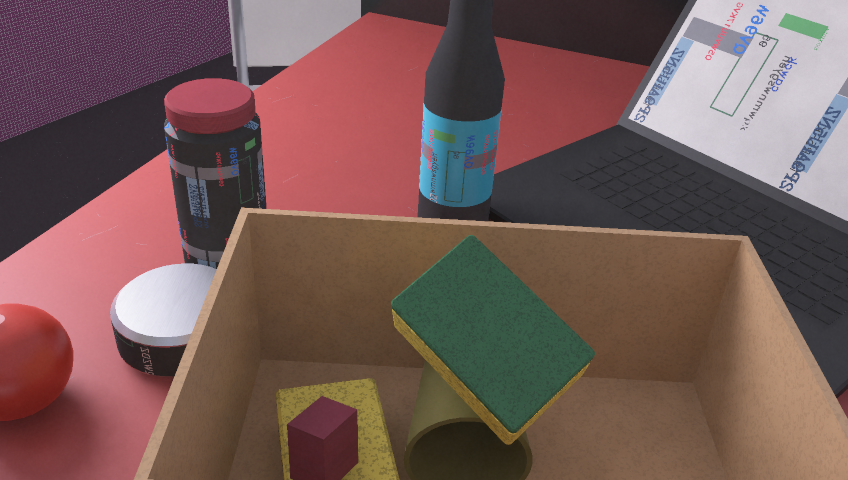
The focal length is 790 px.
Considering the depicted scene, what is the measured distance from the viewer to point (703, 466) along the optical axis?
47.5cm

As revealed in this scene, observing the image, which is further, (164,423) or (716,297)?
(716,297)

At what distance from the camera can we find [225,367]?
0.43 meters

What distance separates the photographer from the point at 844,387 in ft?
1.73

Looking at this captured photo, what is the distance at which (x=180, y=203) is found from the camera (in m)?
0.55

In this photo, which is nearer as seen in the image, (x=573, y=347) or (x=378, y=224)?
(x=573, y=347)

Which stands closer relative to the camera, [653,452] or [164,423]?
[164,423]

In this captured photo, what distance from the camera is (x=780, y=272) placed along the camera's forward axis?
2.055 feet

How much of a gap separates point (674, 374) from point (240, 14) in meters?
1.62

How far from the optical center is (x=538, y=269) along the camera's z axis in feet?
1.58

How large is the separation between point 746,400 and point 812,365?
7.4 centimetres

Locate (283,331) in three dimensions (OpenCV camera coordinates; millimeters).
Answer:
(-91, 59, 515)

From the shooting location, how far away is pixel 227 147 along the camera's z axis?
1.705ft

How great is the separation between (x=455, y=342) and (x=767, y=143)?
479mm

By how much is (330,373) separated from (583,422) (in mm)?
166

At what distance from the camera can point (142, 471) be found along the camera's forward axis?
0.31 metres

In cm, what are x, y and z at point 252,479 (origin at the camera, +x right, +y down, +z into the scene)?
(-9.7, 13.6, 45.0)
